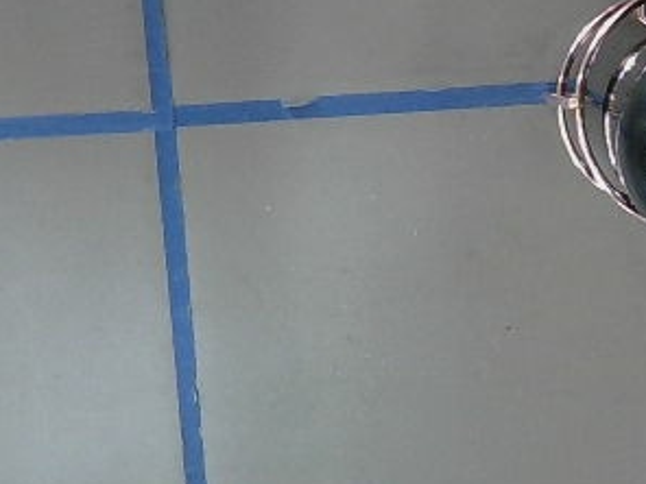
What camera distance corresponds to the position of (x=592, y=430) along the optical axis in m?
0.477

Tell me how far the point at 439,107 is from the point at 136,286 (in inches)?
6.47

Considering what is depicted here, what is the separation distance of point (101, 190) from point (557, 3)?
22.6 cm

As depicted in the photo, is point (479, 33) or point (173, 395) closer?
point (479, 33)

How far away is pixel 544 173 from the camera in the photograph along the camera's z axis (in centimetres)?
45.7

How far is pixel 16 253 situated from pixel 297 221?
0.132 meters

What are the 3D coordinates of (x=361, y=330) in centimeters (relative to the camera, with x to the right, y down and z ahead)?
(1.8, 4.1, 48.2)

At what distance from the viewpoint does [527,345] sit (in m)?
0.473

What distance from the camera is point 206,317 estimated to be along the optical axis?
490 mm

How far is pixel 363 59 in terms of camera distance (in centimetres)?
45.8

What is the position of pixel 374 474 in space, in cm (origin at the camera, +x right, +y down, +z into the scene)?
(2.5, 11.0, 49.4)

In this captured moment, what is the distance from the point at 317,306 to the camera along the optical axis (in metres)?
0.483

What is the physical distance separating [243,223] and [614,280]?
0.572ft

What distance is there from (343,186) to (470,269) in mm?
70

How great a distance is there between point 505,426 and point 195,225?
0.173 meters

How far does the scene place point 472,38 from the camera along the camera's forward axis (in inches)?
17.71

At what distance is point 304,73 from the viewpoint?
18.23 inches

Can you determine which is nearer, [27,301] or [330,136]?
[330,136]

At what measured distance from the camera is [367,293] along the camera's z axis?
47.8 cm

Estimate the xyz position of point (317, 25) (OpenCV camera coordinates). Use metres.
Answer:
(-0.003, -0.098, 0.458)
